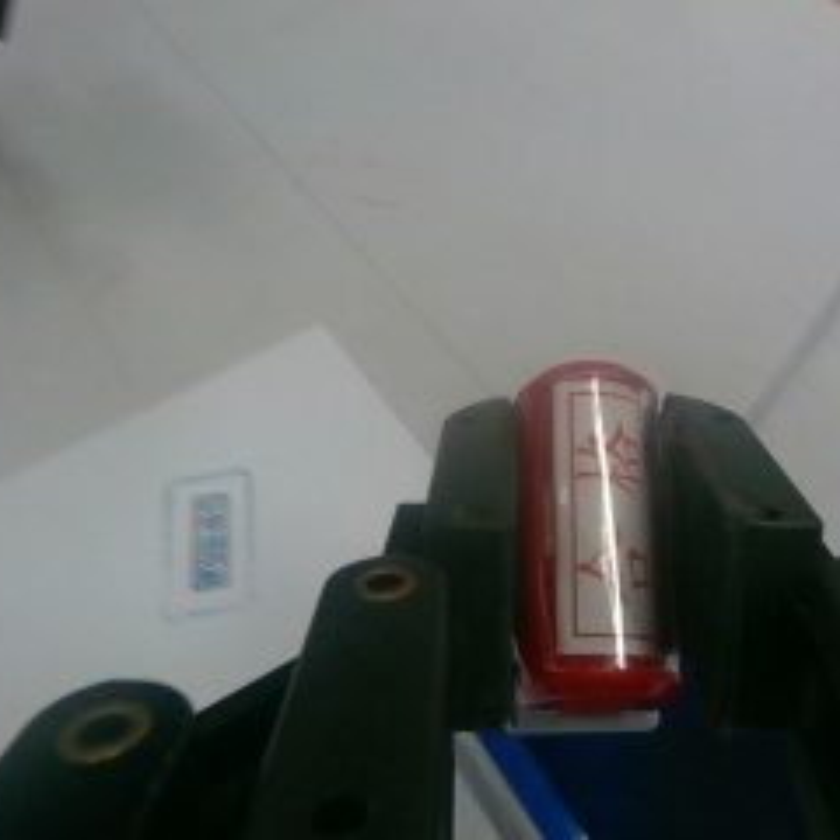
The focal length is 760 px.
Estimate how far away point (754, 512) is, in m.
0.074
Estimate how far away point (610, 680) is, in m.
0.082
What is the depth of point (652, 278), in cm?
27.8
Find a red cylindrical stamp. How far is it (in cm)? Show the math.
Pixel: (589, 628)
Edge pixels: (579, 362), (601, 711)
Span in pixels = √((601 − 579)² + (711 − 362)²) = 350 px
Actual span ≈ 4.2 cm
Depth = focal length × actual span / span in pixels = 760 × 4.2 / 350 = 9.1 cm
